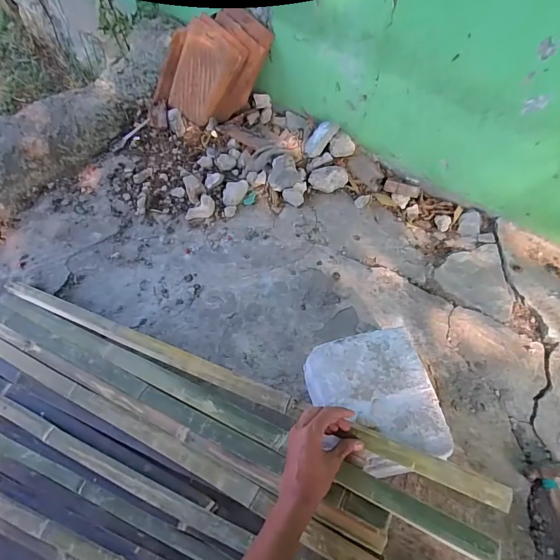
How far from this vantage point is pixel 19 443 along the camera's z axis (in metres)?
0.645

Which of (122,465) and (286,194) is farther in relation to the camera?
(286,194)

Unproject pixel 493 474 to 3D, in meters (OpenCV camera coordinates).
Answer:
(0.362, 0.331, 0.636)

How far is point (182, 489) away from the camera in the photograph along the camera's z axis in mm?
586

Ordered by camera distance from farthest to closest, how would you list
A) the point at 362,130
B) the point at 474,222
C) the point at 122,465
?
the point at 362,130 > the point at 474,222 > the point at 122,465

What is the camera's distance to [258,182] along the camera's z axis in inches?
42.65

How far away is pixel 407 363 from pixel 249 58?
0.961 m

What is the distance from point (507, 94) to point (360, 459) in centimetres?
76.3

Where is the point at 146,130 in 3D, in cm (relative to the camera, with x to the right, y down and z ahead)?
(-42.1, -46.9, 121.0)

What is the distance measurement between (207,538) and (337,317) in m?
0.475

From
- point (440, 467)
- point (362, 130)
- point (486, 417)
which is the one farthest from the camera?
point (362, 130)

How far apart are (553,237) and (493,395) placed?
44.2cm

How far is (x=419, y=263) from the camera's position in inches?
36.22

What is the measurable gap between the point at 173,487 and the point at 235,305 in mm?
391

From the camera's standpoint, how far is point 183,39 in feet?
3.726

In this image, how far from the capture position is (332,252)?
94.6 centimetres

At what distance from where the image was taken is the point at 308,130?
1.170m

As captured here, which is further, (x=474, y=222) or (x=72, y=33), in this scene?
(x=72, y=33)

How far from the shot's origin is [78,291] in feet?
2.957

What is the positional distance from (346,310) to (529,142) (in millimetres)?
517

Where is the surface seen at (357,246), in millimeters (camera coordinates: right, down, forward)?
(194, -82, 957)

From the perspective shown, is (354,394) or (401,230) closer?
(354,394)

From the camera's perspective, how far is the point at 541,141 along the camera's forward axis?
2.611ft
